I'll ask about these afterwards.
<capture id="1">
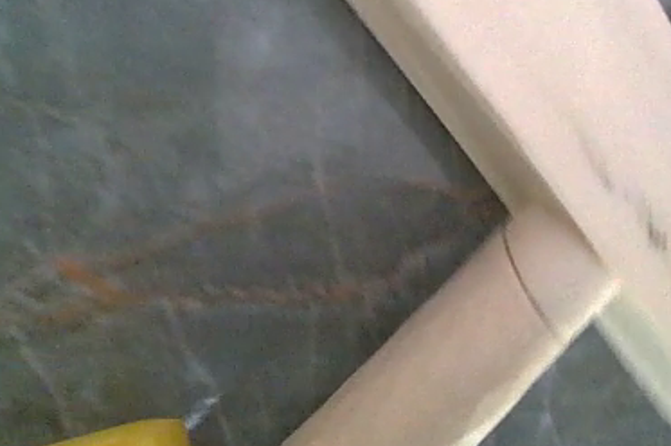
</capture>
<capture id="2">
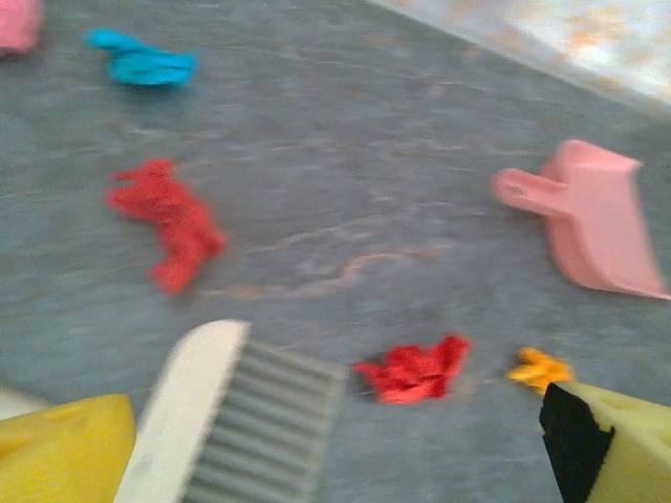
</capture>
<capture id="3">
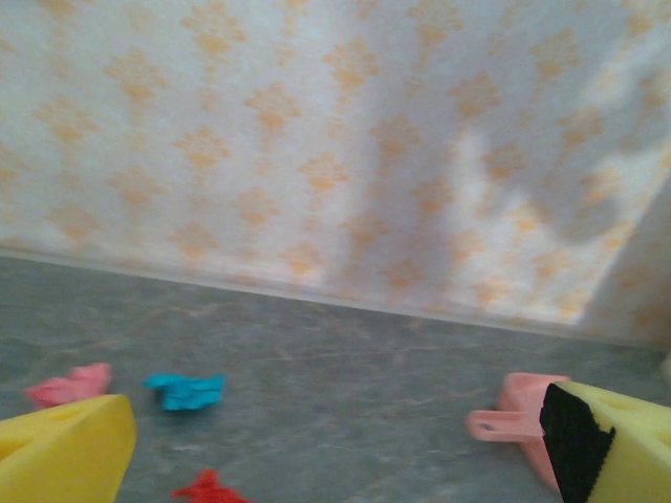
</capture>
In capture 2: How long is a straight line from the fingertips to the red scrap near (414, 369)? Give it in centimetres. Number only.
16.4

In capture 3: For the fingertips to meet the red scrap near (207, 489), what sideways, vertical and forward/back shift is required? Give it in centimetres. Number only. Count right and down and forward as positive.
[-9.4, +21.7, +12.6]

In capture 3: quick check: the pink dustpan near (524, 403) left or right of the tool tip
right

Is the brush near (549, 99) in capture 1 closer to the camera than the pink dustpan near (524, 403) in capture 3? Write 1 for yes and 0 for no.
1

